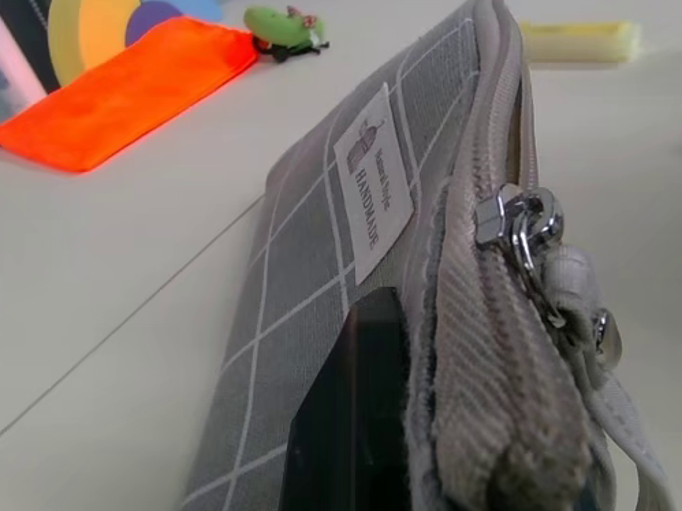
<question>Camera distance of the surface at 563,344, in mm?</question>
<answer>64</answer>
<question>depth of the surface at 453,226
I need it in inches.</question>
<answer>2.9</answer>
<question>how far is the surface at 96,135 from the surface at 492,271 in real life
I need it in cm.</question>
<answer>38.4</answer>
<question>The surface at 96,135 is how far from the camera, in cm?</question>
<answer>38.7</answer>
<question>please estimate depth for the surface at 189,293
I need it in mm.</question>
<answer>223</answer>
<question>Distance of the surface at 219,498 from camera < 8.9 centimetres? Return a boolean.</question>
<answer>false</answer>
